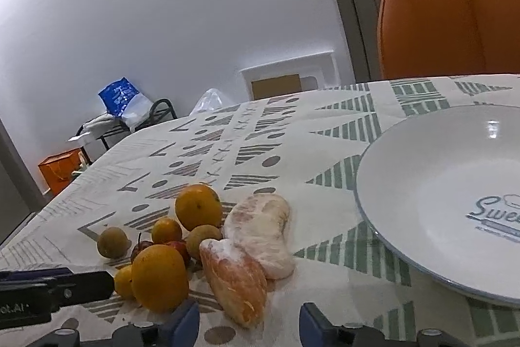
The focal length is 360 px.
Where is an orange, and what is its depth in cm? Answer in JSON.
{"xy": [160, 279], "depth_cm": 21.6}
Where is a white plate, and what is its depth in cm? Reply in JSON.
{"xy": [506, 204], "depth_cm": 20.1}
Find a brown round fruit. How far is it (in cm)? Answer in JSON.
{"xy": [114, 244], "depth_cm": 29.8}
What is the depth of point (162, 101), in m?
1.888
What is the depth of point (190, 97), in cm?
189.3
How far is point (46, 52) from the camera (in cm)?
191.8
